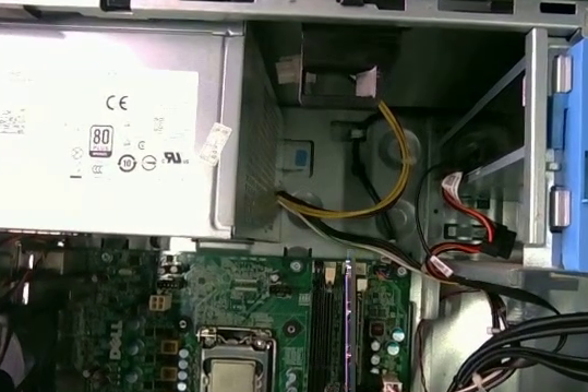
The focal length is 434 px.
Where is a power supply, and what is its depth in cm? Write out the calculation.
Location: (96, 129)
Edge pixels: (125, 233), (128, 23)
Apparent span = √((128 - 125)² + (233 - 23)²) = 210 px
True span ≈ 7.8 cm
Distance from the camera = focal length × true span / apparent span = 434 × 7.8 / 210 = 16.1 cm
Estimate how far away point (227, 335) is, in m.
0.29
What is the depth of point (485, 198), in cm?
29.9
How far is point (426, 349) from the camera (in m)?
0.31
